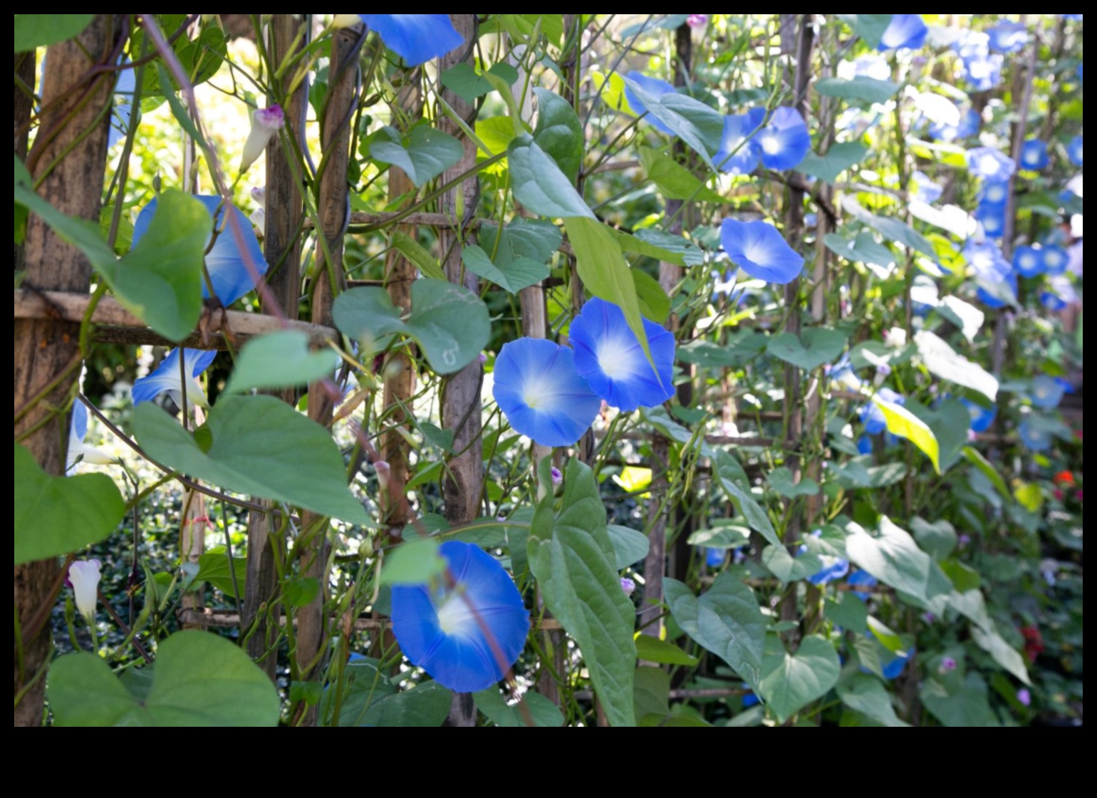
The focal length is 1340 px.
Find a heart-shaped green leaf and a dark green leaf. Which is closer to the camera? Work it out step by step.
Heart-shaped green leaf: pixel (257, 454), depth ≈ 57.8 cm
Dark green leaf: pixel (588, 590), depth ≈ 66.5 cm
Compare the depths: 57.8 < 66.5
Answer: heart-shaped green leaf
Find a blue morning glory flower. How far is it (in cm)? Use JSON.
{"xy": [462, 621], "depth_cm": 72.2}
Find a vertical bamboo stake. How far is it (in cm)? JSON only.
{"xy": [471, 377], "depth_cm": 89.0}
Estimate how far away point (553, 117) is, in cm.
74.6
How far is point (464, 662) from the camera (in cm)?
71.5
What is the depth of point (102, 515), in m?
0.585
